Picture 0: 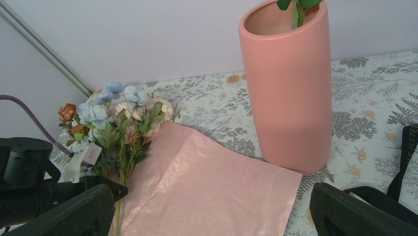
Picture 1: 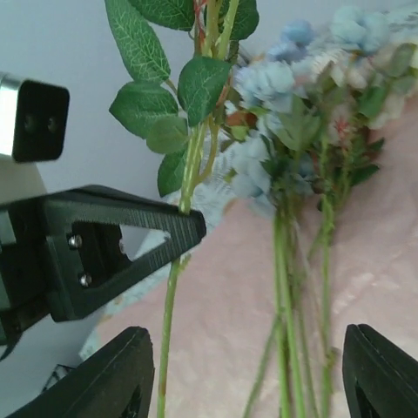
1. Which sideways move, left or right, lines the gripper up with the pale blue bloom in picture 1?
right
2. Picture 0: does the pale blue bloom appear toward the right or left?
left
